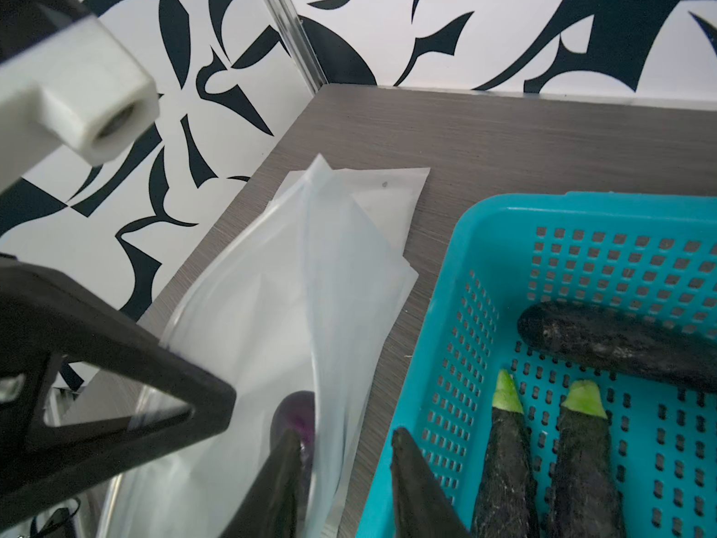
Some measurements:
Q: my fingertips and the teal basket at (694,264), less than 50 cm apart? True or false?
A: true
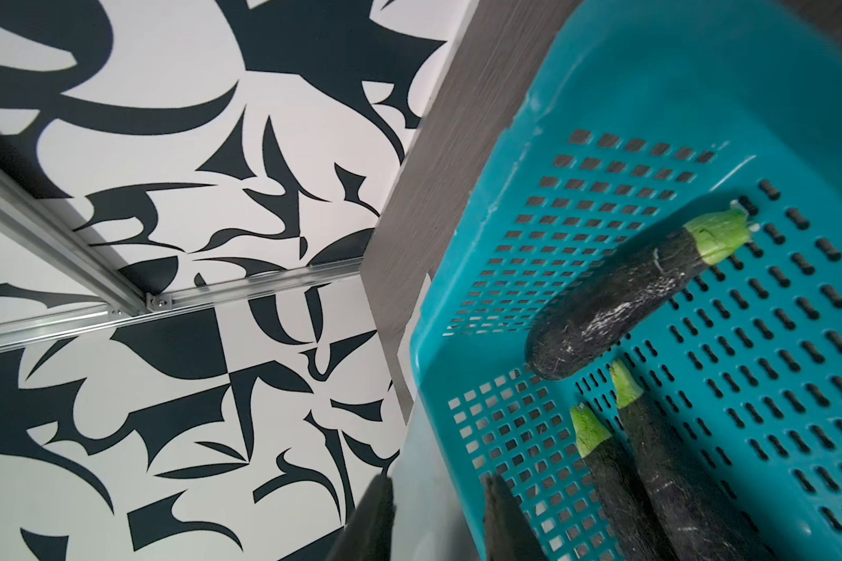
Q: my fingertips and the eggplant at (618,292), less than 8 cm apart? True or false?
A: false
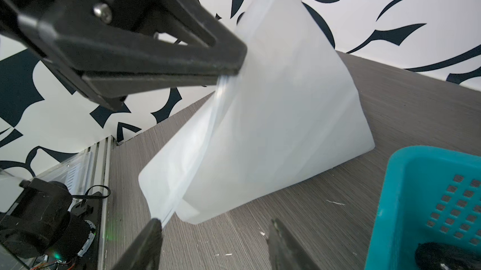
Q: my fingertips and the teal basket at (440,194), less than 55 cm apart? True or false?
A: true
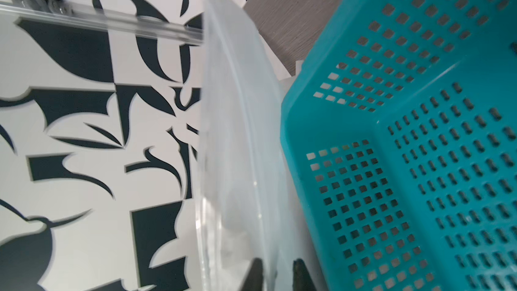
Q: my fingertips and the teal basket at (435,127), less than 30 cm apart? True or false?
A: true
